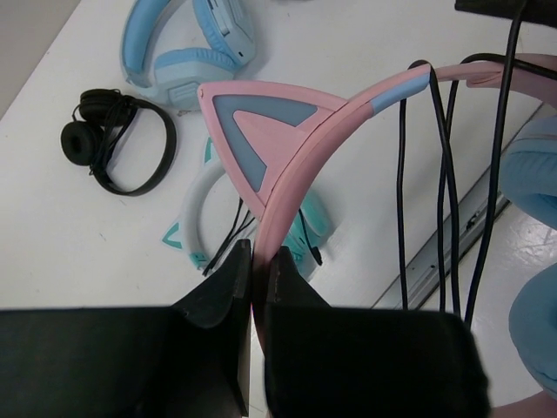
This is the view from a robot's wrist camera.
[INFO] the headphones at (296, 148) camera depth (centimeters): 12
[INFO] the surface at (446, 252) depth (from camera) (centimeters): 41
[INFO] farther from lens, the surface at (87, 347) or the surface at (323, 199): surface at (323, 199)
[INFO] distance from camera to the surface at (70, 192) (centimeters): 56
[INFO] the surface at (435, 291)/the surface at (310, 168) farther from lens: surface at (435, 291)
